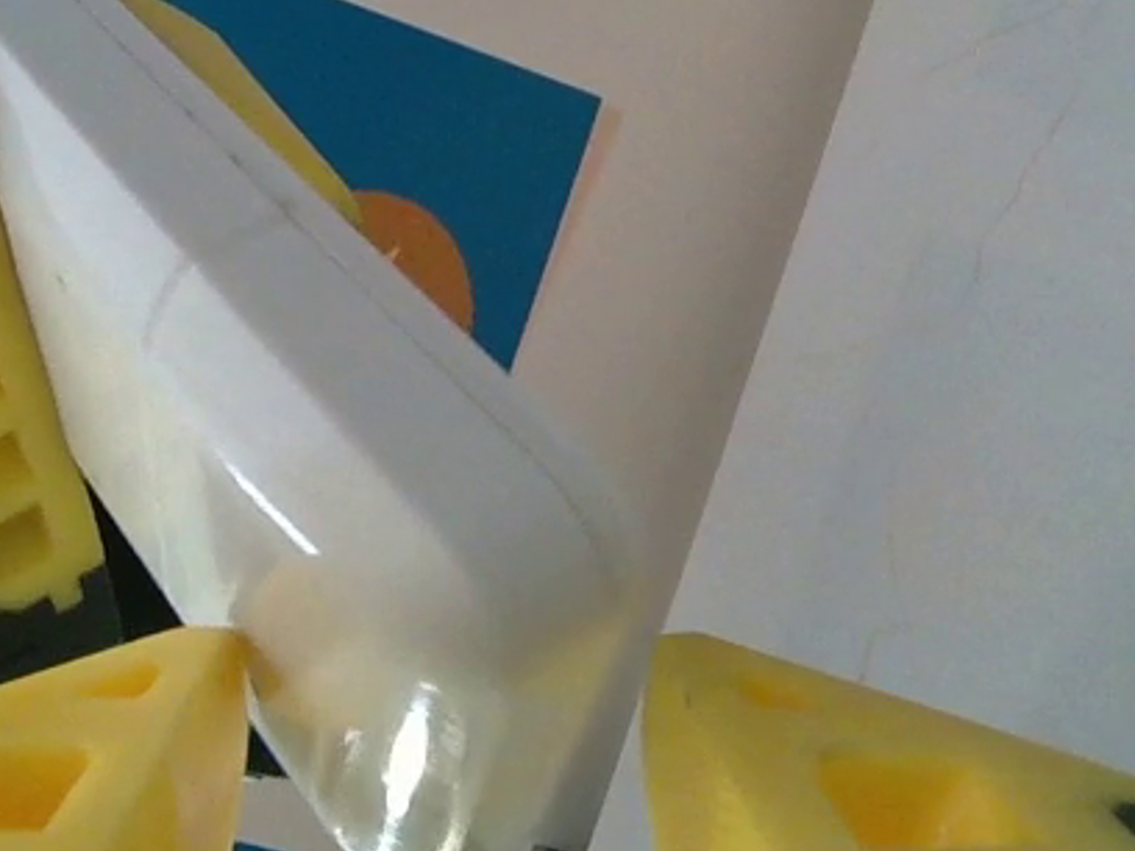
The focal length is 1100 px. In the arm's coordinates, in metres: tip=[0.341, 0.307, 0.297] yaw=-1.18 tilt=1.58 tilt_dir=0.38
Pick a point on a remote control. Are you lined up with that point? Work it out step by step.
Remote control: pixel (243, 374)
Where the gripper would land, going straight down: (447, 680)
Error right in the picture ≈ 0.027 m (measured in the arm's xy plane; from this camera angle, the point appears left of the landing spot)
Error up in the picture ≈ -0.007 m (measured in the arm's xy plane; from this camera angle, the point appears above the landing spot)
Picture right, in the arm's axes = (cos(yaw), sin(yaw)) = (cos(-1.18), sin(-1.18)) = (0.381, -0.925)
Picture up, in the arm's axes = (-sin(yaw), cos(yaw)) = (0.925, 0.381)
Move = error right × picture right + error up × picture up = 0.027 × (0.381, -0.925) + (-0.007) × (0.925, 0.381) = (0.004, -0.028) m
Target = tip + move = (0.341, 0.307) + (0.004, -0.028) = (0.345, 0.279) m
Length of the move = √(0.004² + (-0.028)²) = 0.028 m
Lined up (within 0.02 m)? 0.028 ≥ 0.02, so no
